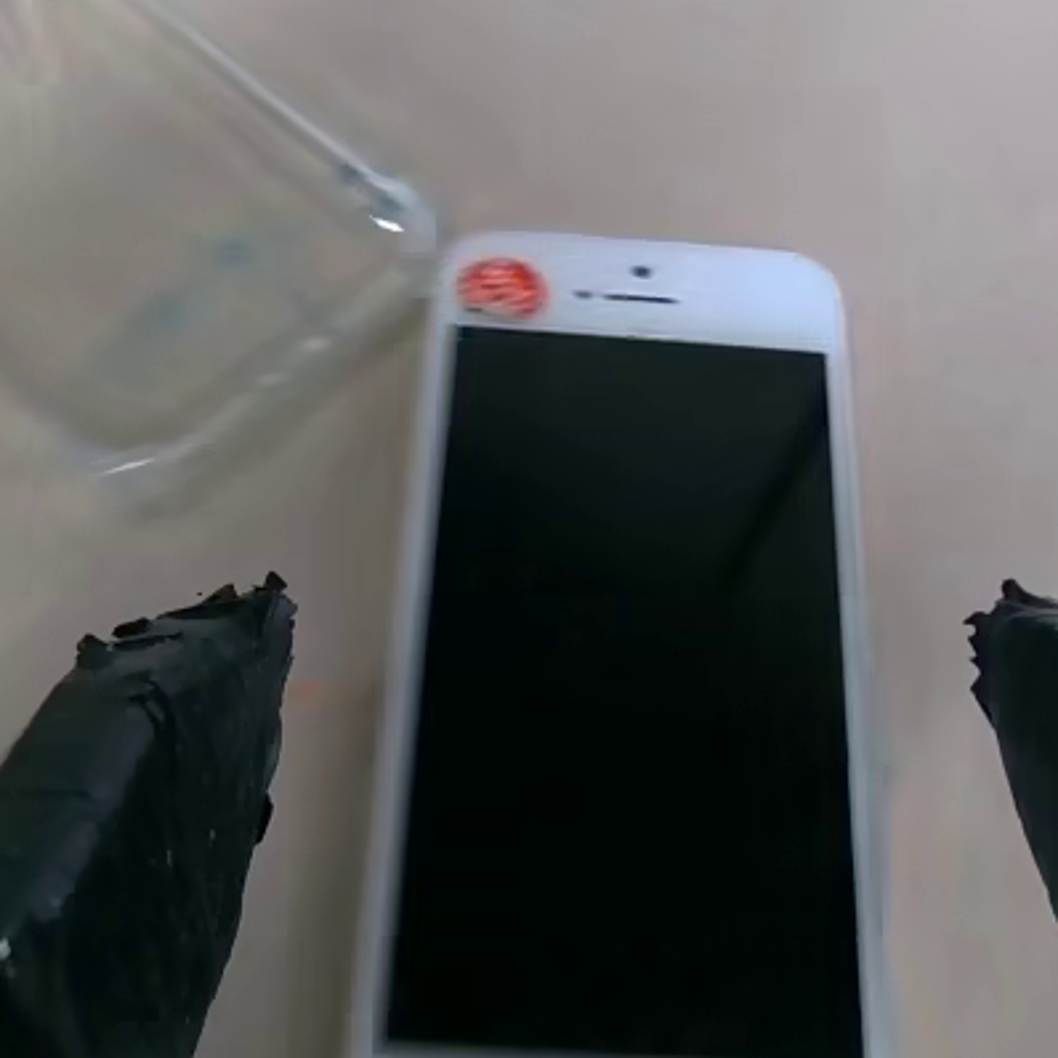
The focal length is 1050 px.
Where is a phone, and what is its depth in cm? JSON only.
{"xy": [697, 634], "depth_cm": 12.0}
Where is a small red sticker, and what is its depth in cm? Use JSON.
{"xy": [498, 285], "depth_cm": 13.9}
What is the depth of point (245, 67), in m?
0.164
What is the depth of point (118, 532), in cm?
13.0
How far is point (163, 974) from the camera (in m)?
0.068
